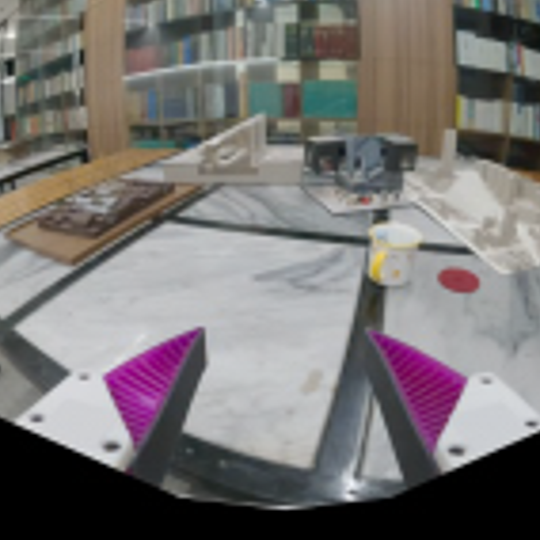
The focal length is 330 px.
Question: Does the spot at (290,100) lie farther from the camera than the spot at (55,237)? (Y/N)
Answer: Y.

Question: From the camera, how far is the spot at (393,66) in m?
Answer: 2.0 m.

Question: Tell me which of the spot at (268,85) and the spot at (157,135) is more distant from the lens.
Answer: The spot at (157,135).

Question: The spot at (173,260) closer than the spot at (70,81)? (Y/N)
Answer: Y.

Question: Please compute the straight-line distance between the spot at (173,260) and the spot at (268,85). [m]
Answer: 2.2 m.

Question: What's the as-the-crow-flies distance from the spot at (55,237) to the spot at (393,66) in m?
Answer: 2.4 m.

